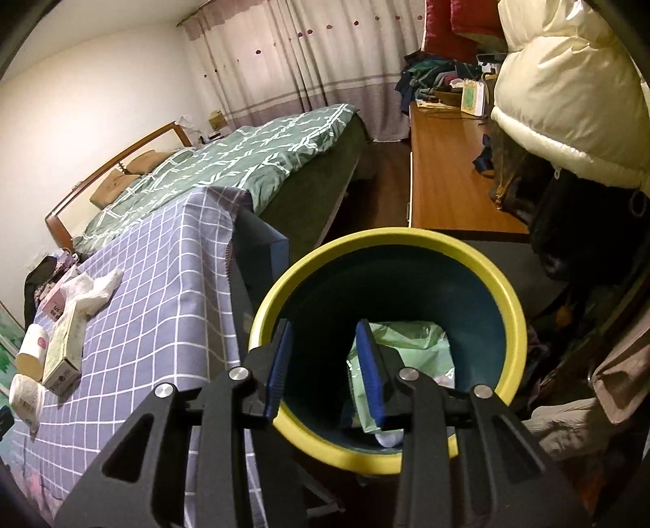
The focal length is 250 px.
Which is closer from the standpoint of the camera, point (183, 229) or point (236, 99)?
point (183, 229)

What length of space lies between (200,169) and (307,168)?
76.3 cm

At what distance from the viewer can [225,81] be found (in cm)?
234.4

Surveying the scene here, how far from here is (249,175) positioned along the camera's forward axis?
831 millimetres

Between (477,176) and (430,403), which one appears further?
(477,176)

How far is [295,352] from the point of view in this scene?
24.8 centimetres

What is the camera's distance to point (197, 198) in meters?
0.317

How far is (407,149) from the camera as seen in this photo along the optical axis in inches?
88.31

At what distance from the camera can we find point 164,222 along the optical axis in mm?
306

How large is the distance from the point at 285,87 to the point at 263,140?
1.563m

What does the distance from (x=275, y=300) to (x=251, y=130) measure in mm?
2060

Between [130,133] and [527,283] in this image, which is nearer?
[527,283]

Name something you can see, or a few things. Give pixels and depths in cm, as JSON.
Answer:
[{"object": "green bag", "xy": [410, 345], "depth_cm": 27.4}, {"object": "bin", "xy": [504, 303], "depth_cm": 16.9}]

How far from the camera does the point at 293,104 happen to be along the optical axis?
243.6cm

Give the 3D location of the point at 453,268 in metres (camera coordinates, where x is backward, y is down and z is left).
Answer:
(-0.233, 0.003, -0.135)

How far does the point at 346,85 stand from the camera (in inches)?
83.92

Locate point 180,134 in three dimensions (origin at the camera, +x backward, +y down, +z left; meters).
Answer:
(-2.369, -1.605, 1.732)

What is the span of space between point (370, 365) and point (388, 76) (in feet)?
9.031
